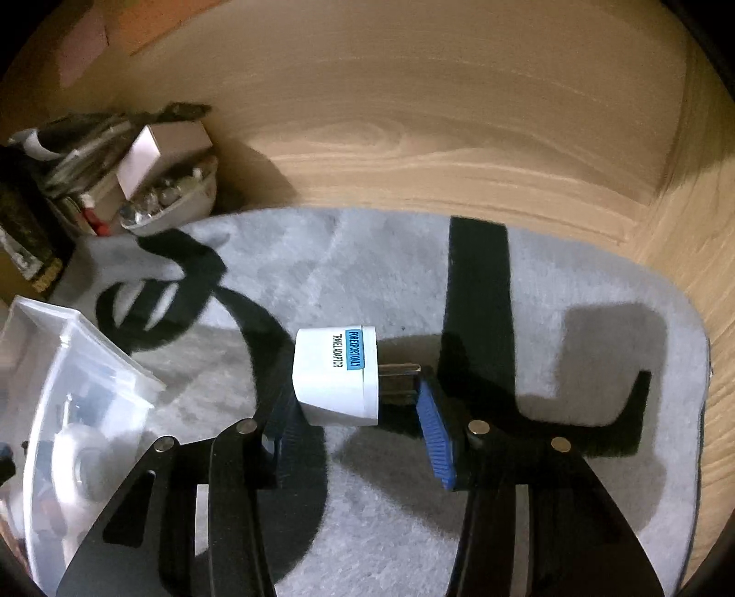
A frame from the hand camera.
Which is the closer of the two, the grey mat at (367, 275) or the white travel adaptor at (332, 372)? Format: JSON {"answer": "white travel adaptor"}
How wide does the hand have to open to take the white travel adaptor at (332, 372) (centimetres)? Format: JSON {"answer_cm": 2.8}
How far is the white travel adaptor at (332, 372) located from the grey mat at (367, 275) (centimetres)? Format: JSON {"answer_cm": 8.8}
